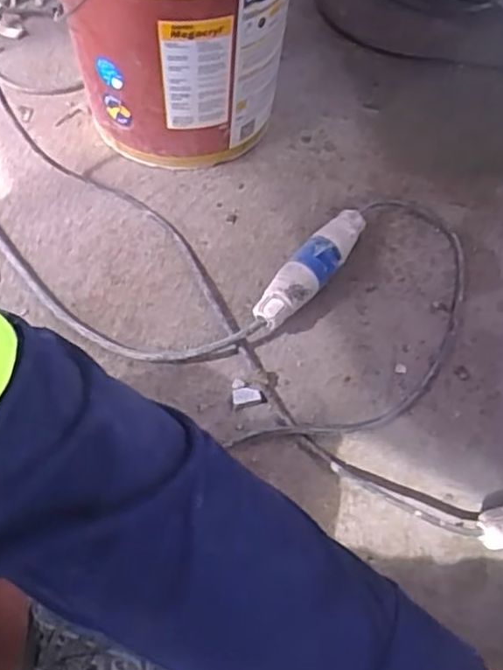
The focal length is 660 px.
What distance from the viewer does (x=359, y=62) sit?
1.025 meters

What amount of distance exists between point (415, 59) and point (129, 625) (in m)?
0.997

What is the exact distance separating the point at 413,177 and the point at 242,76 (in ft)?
0.913

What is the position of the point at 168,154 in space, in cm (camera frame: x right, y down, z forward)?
(-10.7, -23.4, 85.6)

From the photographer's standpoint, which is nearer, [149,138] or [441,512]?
[441,512]

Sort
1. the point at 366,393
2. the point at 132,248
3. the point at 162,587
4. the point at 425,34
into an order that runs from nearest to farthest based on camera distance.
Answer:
the point at 162,587 < the point at 366,393 < the point at 132,248 < the point at 425,34

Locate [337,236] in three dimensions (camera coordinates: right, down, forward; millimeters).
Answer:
(101, -116, 779)

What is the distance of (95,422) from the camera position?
0.830 feet

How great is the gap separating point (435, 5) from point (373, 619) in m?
1.093

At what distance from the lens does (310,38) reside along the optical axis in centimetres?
103.6

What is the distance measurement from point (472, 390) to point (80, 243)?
494 mm

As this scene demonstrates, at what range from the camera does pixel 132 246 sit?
0.808m

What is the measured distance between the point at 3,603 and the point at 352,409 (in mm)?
403

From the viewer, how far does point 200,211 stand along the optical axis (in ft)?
2.758

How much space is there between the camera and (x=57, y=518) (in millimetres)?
250

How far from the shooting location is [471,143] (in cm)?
96.1

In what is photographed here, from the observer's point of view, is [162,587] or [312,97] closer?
[162,587]

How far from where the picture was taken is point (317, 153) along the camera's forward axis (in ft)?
3.010

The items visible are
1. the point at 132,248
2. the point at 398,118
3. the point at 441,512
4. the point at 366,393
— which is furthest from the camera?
the point at 398,118

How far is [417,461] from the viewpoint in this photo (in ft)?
2.200

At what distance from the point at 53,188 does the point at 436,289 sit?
1.617 ft

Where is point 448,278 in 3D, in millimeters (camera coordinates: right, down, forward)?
(241, -69, 805)

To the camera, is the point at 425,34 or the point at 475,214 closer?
the point at 475,214
